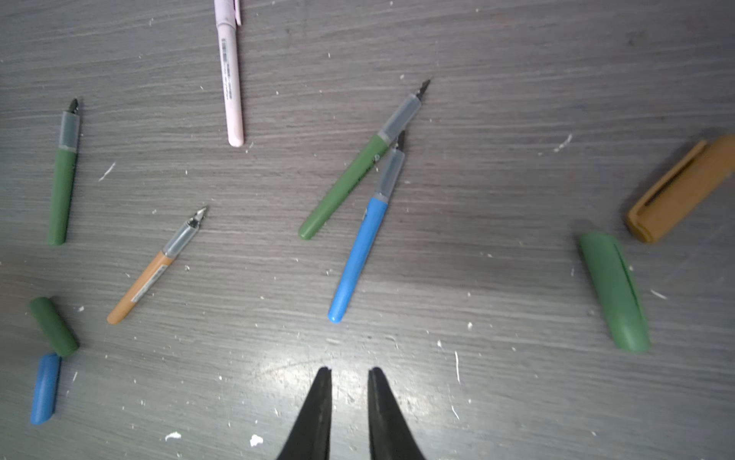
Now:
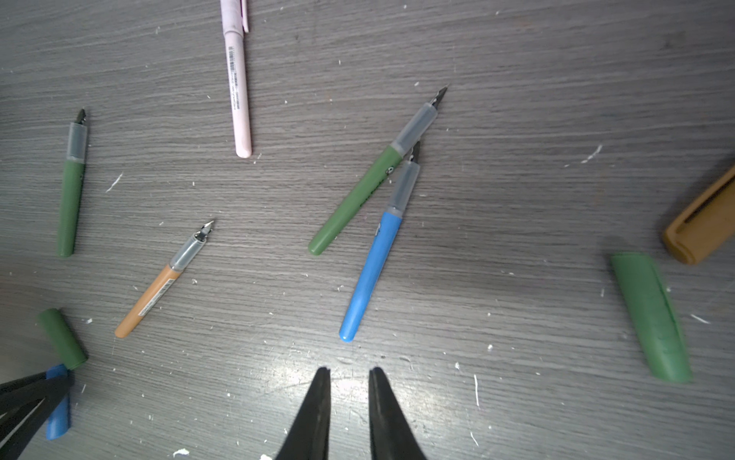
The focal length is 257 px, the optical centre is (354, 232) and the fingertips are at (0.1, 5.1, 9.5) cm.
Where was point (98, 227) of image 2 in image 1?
[91, 216]
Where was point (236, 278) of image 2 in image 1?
[228, 264]
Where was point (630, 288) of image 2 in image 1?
[596, 267]
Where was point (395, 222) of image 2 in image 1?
[381, 208]
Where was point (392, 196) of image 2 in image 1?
[379, 182]
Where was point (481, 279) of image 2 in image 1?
[462, 261]
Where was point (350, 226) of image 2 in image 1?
[339, 212]
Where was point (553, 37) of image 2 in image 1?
[528, 34]
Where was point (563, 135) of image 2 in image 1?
[537, 125]
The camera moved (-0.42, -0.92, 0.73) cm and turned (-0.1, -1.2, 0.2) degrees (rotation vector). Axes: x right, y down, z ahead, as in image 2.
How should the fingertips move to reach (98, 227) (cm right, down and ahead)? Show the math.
Same point in image 1: (91, 216)
Lens distortion: small
With the camera's turn undone = (91, 216) rotated by (0.1, 1.2, -0.2) degrees = (102, 217)
Shift in y = 217 - 227 = -10 px
Pixels from centre = 217 - 232 = -15 px
Depth = (focal length × move down - pixels from centre × move ahead) / shift = (257 × (-0.92) - (-15) × 0.73) / (-10) = (-236.44 - (-10.95)) / (-10) = -225.49 / (-10) = 22.5 cm
Right of the camera = (x - centre x) × depth / focal length = (98 - 354) × 22.5 / 257 = -22.4 cm
Down from the camera = (y - centre y) × depth / focal length = (227 - 232) × 22.5 / 257 = -0.4 cm
Offset = (right, down, depth) - fingertips = (-22.4, -0.4, 22.5) - (0.1, 5.1, 9.5) = (-22.5, -5.5, 13.0) cm
Would closing now pinch that exact spot? no
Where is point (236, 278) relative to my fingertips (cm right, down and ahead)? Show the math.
Same point in image 1: (228, 264)
Lens distortion: small
With the camera's turn undone = (228, 264) rotated by (0.1, 1.2, -0.2) degrees = (235, 264)
Shift in y = 264 - 278 = -14 px
Pixels from centre = 264 - 232 = 32 px
Depth = (focal length × move down - pixels from centre × move ahead) / shift = (257 × (-0.92) - 32 × 0.73) / (-14) = (-236.44 - 23.36) / (-14) = -259.8 / (-14) = 18.6 cm
Right of the camera ≈ -8.4 cm
Down from the camera ≈ 3.1 cm
Offset = (right, down, depth) - fingertips = (-8.4, 3.1, 18.6) - (0.1, 5.1, 9.5) = (-8.5, -2.0, 9.1) cm
Would closing now pinch that exact spot? no
